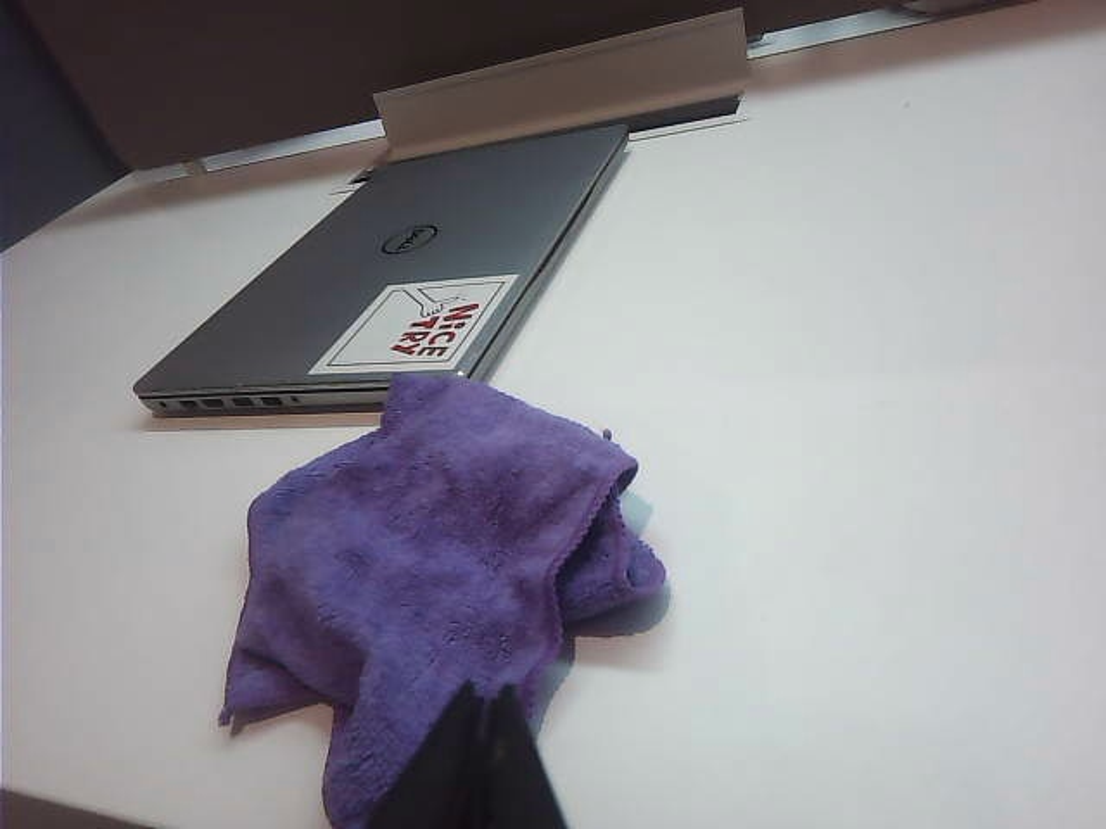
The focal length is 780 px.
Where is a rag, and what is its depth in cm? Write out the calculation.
Location: (434, 553)
Opposite edges: (274, 716), (600, 436)
Apparent size = sqrt((600 - 274)^2 + (716 - 436)^2) = 430 px
Actual size: about 14.8 cm
Distance from the camera = focal length * actual size / apparent size = 780 * 14.8 / 430 = 26.8 cm
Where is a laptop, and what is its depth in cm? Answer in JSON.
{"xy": [400, 278], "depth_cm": 48.9}
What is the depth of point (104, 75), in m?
0.95
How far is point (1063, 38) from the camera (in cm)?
55.7
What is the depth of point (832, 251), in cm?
41.1
